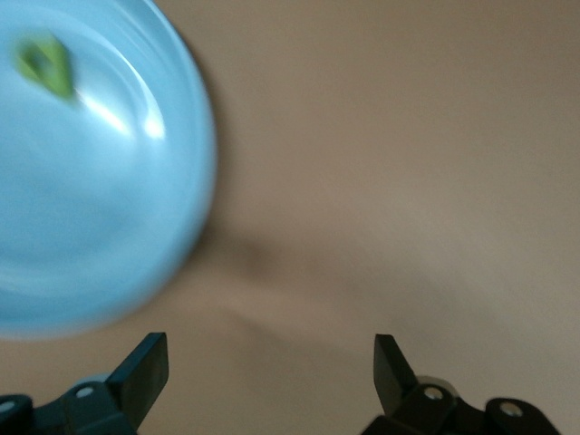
[request] How much approach distance remains between the fingertips and the blue plate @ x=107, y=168?
[reply] About 0.041 m.
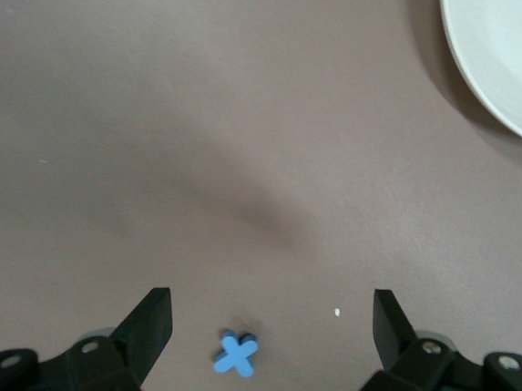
[request] How much approach distance remains between the fingertips and the plate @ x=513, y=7?
[reply] About 0.067 m.
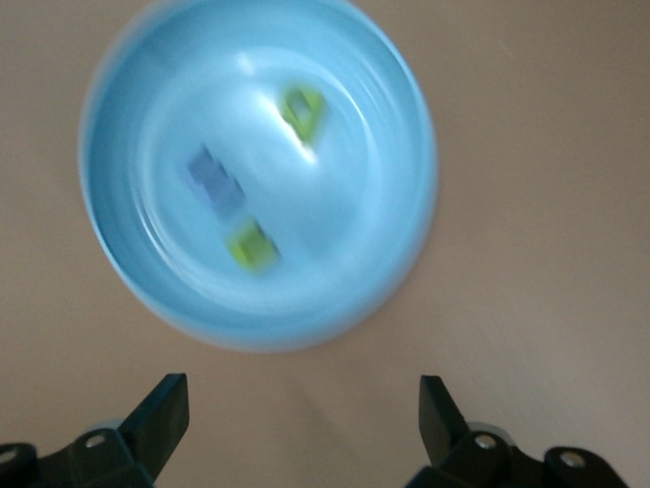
[request] How much approach distance remains between the fingertips and the blue plate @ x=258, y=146?
[reply] About 0.083 m.
